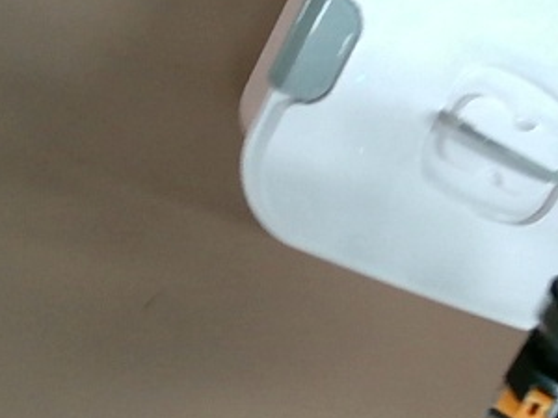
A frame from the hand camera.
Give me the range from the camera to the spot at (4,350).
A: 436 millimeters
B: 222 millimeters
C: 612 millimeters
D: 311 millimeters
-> C
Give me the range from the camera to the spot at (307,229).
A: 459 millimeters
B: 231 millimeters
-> A
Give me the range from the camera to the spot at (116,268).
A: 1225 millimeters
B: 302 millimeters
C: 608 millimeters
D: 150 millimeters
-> C
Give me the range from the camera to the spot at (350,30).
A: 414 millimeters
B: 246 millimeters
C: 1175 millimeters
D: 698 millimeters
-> A
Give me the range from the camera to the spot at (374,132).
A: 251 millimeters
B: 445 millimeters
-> B
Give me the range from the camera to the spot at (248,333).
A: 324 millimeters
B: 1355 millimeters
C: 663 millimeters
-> C
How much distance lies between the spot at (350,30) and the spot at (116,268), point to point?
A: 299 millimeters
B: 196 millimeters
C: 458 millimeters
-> A
